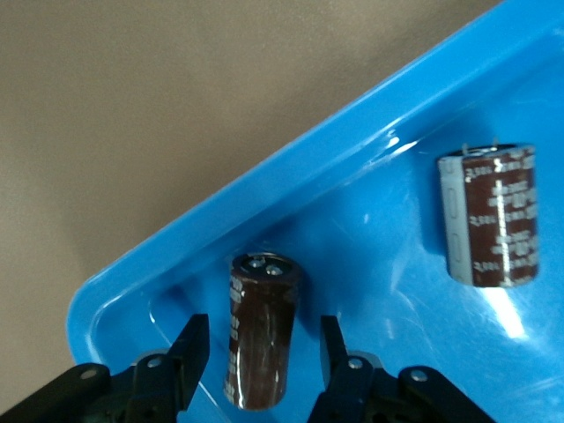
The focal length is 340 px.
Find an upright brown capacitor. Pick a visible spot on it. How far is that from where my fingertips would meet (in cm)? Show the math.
Where the fingertips would meet: at (263, 344), depth ≈ 16.4 cm
Upright brown capacitor: at (264, 300), depth ≈ 12.5 cm
Ahead = object depth − fingertip depth = 12.5 − 16.4 = -3.9 cm
Right of the fingertips ≈ 0.3 cm
Down from the fingertips ≈ -3.1 cm
Straight-line distance = √(ahead² + right² + down²) = √((-3.9)² + 0.3² + (-3.1)²) = 5.0 cm
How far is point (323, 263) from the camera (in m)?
0.15
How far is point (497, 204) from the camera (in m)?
0.11
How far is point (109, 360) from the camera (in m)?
0.15
